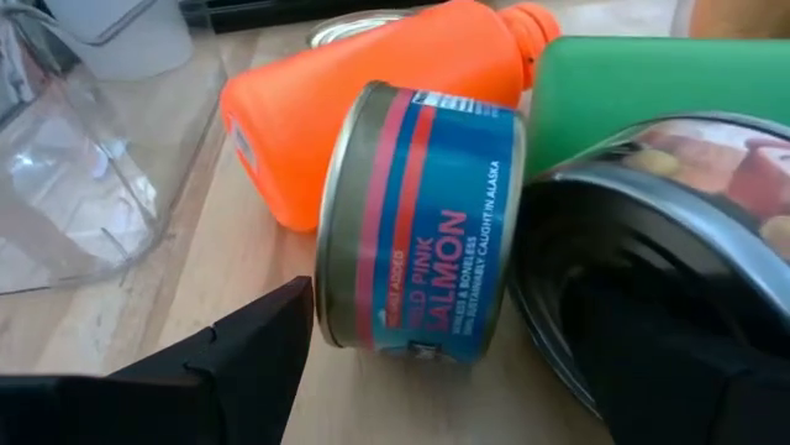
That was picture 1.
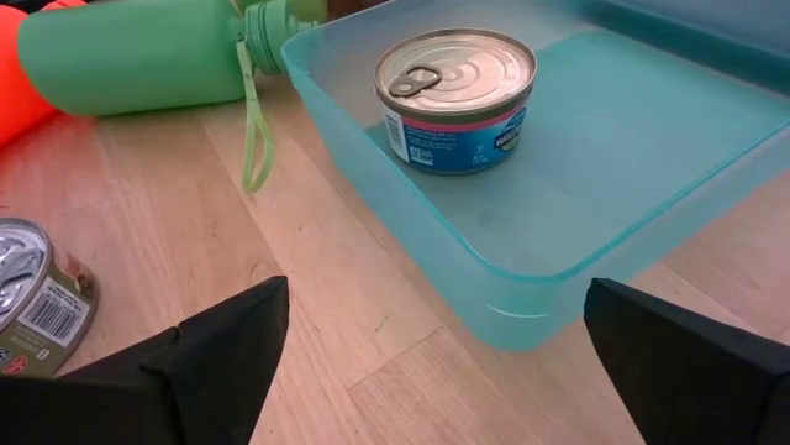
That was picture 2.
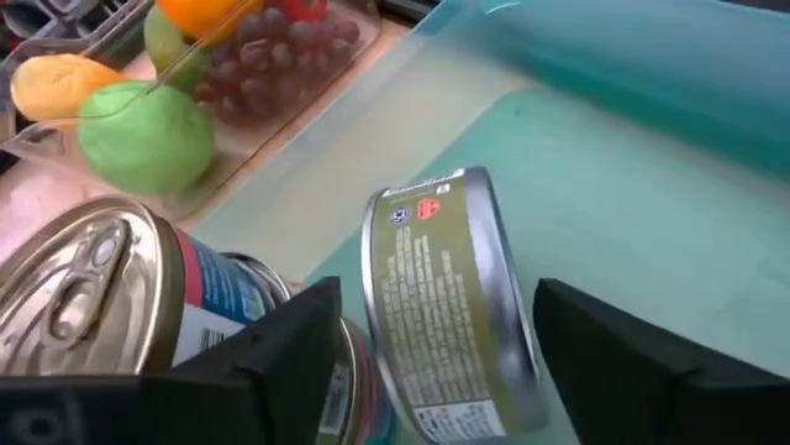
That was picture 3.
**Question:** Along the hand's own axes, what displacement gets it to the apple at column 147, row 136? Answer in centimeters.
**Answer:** left: 16.9, up: 2.1 and forward: 15.9

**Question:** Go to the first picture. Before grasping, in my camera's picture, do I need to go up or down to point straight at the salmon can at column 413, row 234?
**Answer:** up

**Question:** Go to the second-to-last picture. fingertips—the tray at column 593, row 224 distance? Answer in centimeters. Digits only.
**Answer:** 11.8

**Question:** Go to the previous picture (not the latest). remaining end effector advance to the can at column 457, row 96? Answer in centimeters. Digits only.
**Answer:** 11.3

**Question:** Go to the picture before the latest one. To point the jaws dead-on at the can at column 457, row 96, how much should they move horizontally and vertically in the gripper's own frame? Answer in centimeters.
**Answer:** right: 1.9 and up: 4.6

